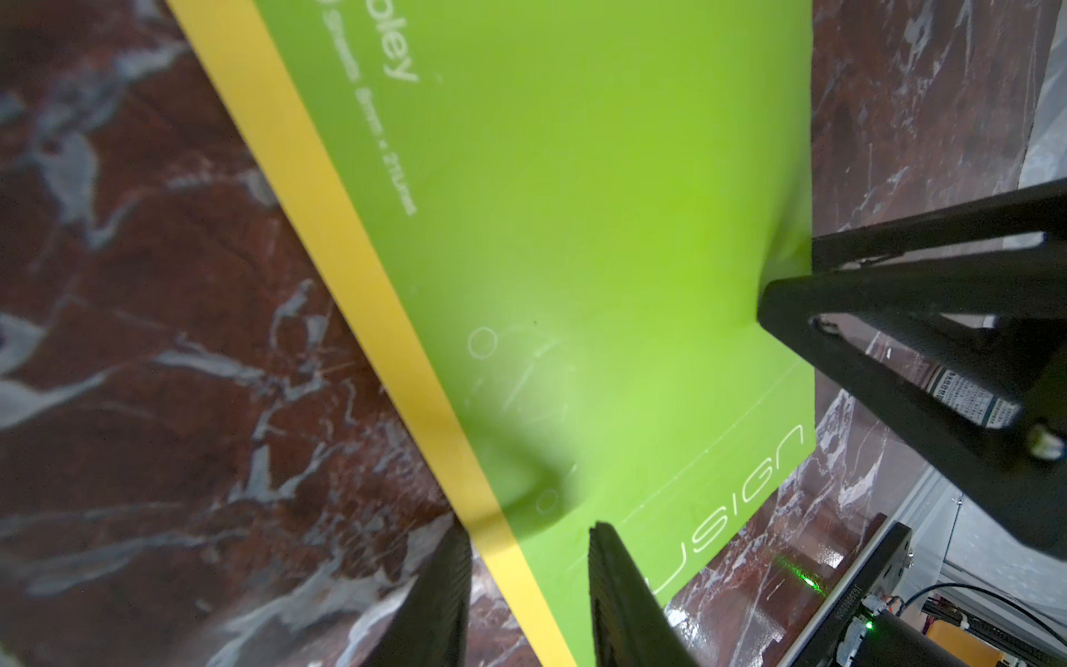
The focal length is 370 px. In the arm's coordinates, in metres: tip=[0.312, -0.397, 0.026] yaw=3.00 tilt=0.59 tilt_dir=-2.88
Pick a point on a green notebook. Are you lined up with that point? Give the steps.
Green notebook: pixel (578, 230)
Where the gripper would land: (523, 533)
Error right in the image ≈ 0.014 m
Error up in the image ≈ 0.073 m
Image right, in the arm's axes = (cos(yaw), sin(yaw)) = (cos(3.00), sin(3.00)) = (-0.990, 0.141)
Image up, in the arm's axes = (-sin(yaw), cos(yaw)) = (-0.141, -0.990)
Move = error right * image right + error up * image up = 0.014 * (-0.990, 0.141) + 0.073 * (-0.141, -0.990) = (-0.024, -0.070) m
Goal = tip + move = (0.312, -0.397) + (-0.024, -0.070) = (0.288, -0.467) m
Distance to move = sqrt((-0.024)^2 + (-0.070)^2) = 0.074 m
Lined up (within 0.02 m)? 0.074 >= 0.02, so no
